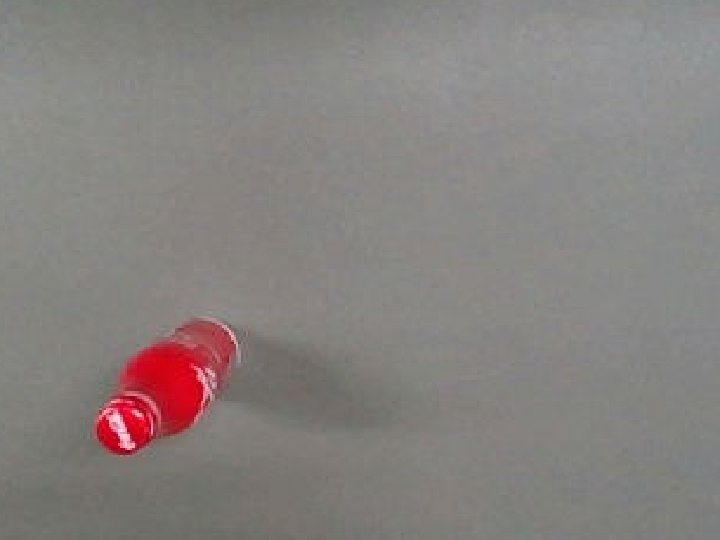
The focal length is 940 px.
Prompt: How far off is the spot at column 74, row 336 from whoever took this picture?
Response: roughly 64.6 centimeters

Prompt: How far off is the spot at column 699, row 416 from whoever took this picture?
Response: roughly 64.2 centimeters

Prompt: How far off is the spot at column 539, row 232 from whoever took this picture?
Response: roughly 62.8 centimeters

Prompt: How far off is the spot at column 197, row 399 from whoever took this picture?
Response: roughly 52.3 centimeters

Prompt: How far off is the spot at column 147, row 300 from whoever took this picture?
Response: roughly 64.2 centimeters

